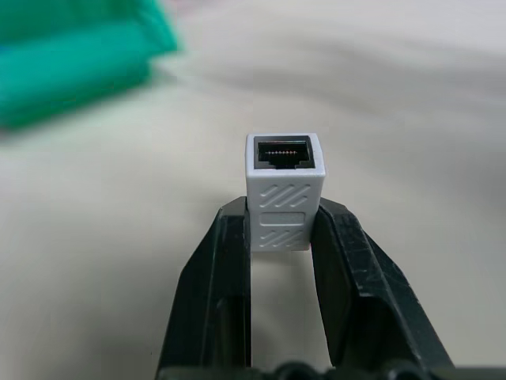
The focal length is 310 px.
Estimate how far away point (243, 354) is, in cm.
6.3
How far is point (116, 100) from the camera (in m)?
0.19
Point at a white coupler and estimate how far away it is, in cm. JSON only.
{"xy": [284, 191], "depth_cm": 8.3}
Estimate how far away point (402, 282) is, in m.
0.06
